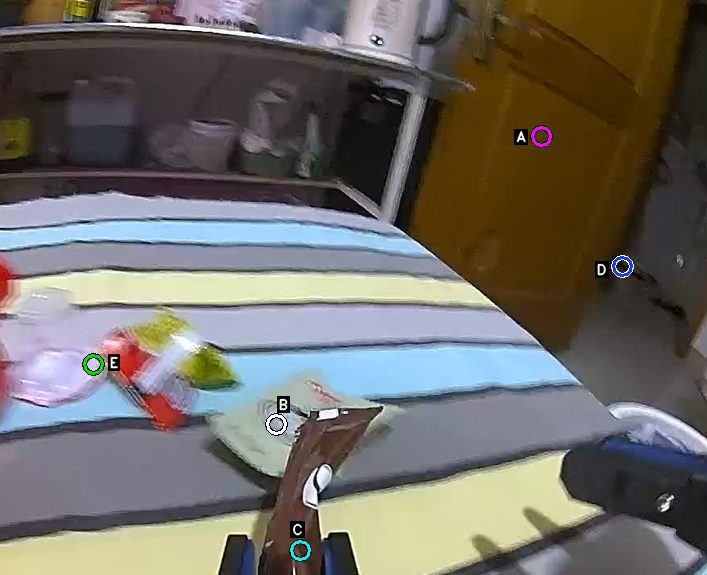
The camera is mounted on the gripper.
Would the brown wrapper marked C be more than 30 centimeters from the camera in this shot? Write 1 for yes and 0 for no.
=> 0
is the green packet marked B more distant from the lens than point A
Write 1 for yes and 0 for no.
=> 0
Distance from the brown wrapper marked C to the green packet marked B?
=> 9.6 centimeters
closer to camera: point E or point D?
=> point E
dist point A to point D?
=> 211.2 centimeters
